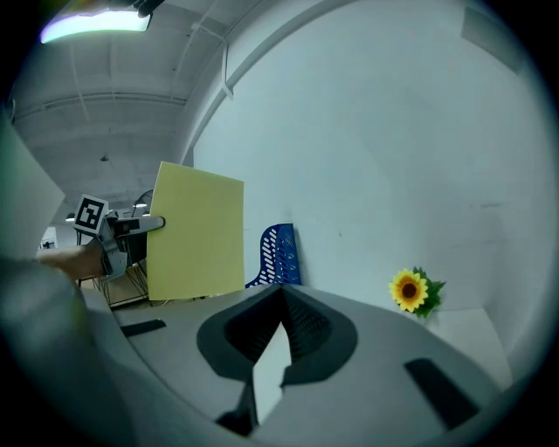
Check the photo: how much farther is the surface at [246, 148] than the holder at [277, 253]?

About 8.2 inches further away.

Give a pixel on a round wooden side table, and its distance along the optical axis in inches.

No round wooden side table in view, so I can't say.

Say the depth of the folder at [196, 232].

I'd estimate 10.8 inches.

